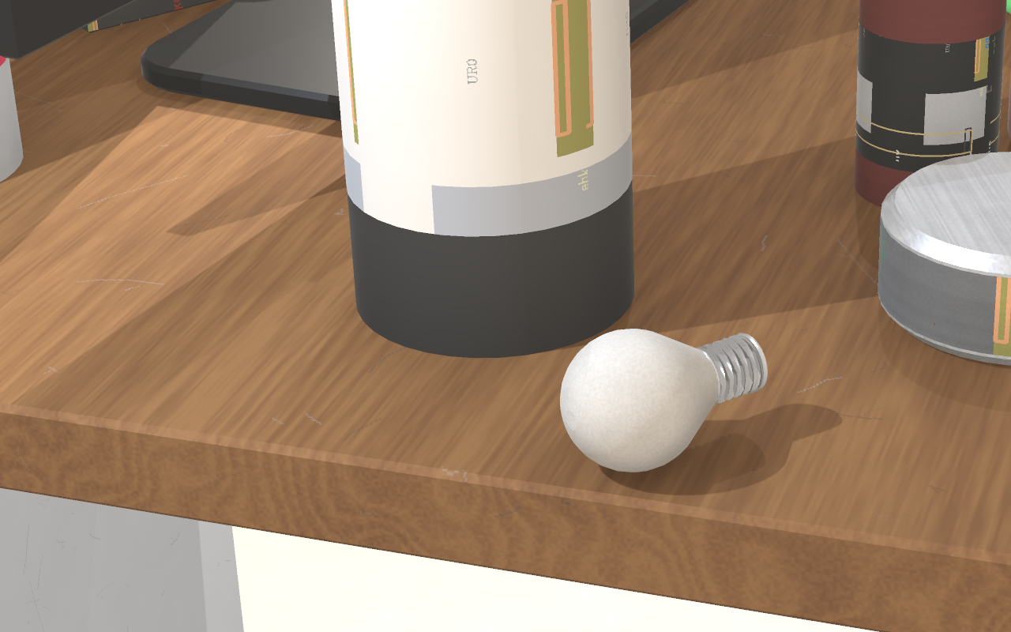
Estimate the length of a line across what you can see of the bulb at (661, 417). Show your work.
Real size ≈ 3.4 cm
Opposite edges: (660, 465), (665, 336)
Size in pixels = sqrt((665 - 660)^2 + (465 - 336)^2) = 129 px
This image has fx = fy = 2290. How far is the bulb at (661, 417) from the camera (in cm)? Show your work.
Distance from the camera = focal length * real size / size in pixels = 2290 * 3.4 / 129 = 60.4 cm
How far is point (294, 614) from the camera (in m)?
1.80
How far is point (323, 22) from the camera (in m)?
0.93
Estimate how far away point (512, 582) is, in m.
1.82
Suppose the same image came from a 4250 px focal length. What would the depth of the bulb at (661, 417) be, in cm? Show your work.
Distance from the camera = focal length * real size / size in pixels = 4250 * 3.4 / 129 = 112.0 cm
